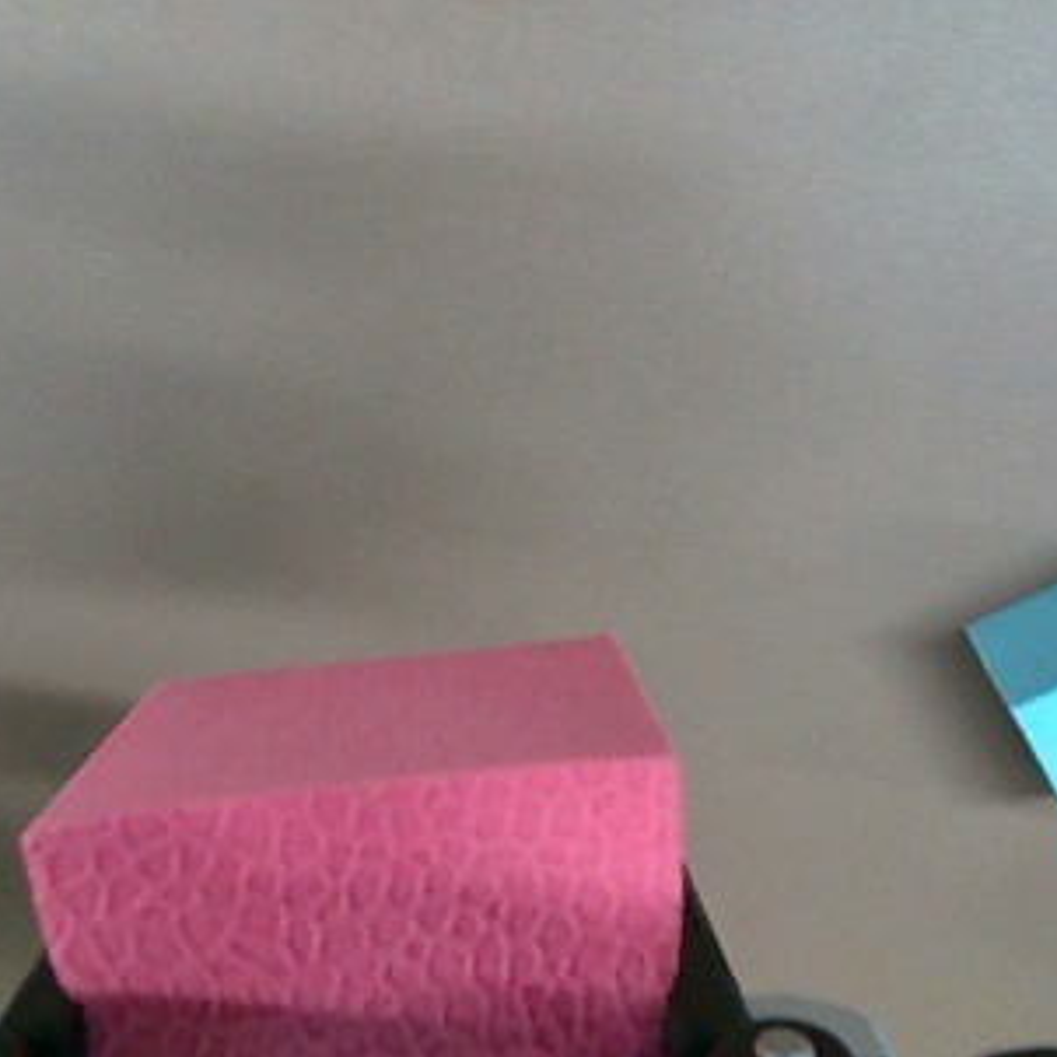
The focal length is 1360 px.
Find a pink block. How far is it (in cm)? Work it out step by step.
Pixel: (362, 904)
Edge pixels: (83, 1000), (678, 937)
Span in the image = √((678 - 83)² + (1000 - 937)²) = 598 px
Real span ≈ 5.7 cm
Distance from the camera = focal length × real span / span in the image = 1360 × 5.7 / 598 = 13.0 cm
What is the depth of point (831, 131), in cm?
36.4
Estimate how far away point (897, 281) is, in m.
0.370
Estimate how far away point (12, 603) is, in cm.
43.4
